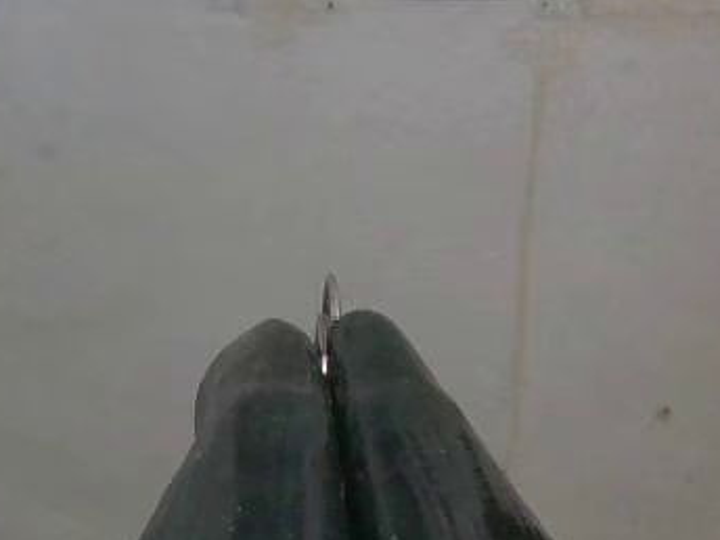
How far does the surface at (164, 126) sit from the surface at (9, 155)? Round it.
18 centimeters

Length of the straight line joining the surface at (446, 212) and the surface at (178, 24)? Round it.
29 centimeters

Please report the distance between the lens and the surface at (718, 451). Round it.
80 centimeters

